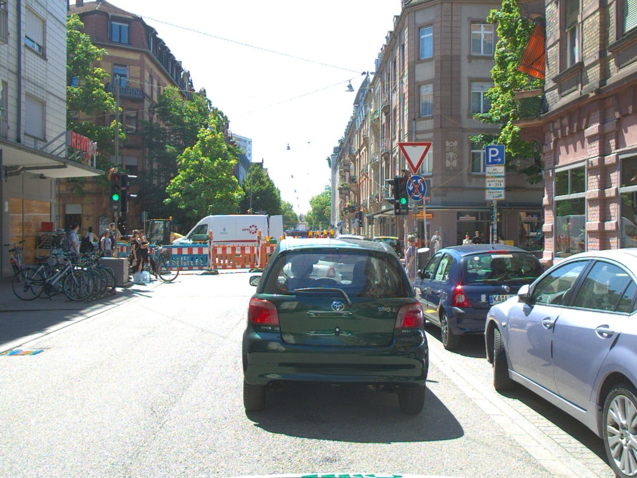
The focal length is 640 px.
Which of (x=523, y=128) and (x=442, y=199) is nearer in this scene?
(x=523, y=128)

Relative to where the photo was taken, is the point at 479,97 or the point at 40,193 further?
the point at 479,97

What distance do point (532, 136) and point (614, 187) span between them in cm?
470

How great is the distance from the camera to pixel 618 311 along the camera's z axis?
440 cm

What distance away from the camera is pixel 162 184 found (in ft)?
167

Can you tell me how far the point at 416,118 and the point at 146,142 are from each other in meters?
23.3

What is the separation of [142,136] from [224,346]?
44.8 metres

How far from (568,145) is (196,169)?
34454 mm

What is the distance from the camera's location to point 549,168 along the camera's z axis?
57.5 ft

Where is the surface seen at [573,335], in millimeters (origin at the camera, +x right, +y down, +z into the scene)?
(1942, 702, 4905)

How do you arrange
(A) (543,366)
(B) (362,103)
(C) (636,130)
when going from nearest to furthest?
(A) (543,366), (C) (636,130), (B) (362,103)

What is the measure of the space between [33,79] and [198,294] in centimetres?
1002

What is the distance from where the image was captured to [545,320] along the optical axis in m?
5.51

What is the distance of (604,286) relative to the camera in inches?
194

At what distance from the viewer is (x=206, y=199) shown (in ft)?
150

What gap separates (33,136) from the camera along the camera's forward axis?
21.6 meters

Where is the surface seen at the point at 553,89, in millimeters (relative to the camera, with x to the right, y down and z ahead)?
(6291, -3813, 17183)

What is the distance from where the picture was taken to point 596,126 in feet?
48.7

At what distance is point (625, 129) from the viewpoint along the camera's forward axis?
13733 mm

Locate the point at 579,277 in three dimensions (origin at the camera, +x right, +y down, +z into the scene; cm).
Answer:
(217, 30, 536)

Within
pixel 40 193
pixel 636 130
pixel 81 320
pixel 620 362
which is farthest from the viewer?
pixel 40 193

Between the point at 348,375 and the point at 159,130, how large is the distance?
158 feet
